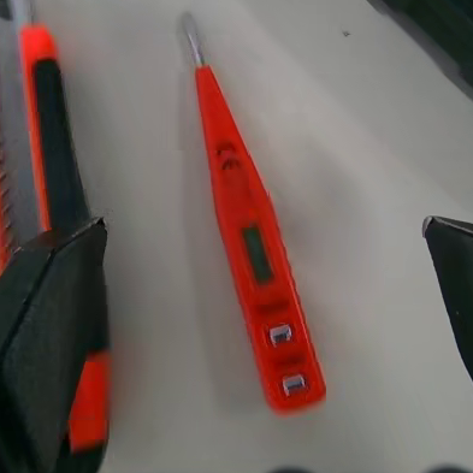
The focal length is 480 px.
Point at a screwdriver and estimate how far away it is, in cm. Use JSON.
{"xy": [284, 353], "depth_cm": 13.2}
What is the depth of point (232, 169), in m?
0.141
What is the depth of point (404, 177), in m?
0.148
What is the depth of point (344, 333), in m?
0.141
